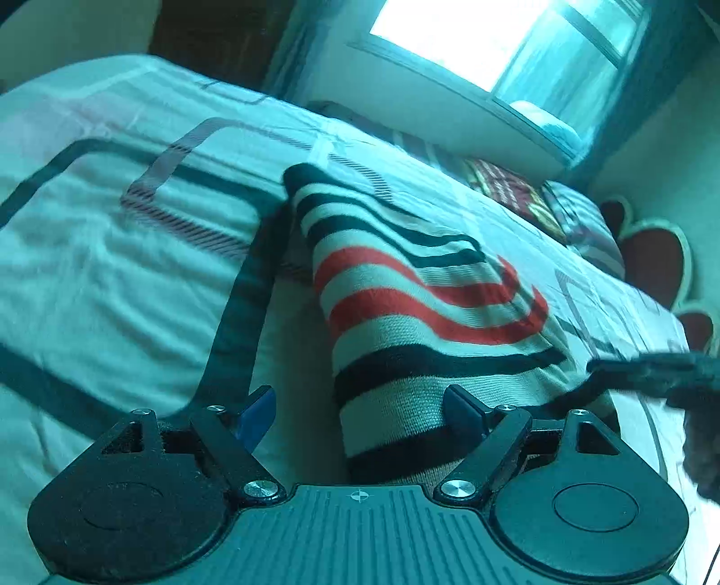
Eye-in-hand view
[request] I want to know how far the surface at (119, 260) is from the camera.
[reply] about 21.9 centimetres
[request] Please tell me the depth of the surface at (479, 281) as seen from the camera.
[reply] about 29.2 centimetres
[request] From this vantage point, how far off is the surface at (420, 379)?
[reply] about 17.1 centimetres
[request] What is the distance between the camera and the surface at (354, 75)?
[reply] about 156.3 centimetres
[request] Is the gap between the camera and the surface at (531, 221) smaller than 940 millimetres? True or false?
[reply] false
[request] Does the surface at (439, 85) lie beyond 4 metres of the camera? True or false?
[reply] false
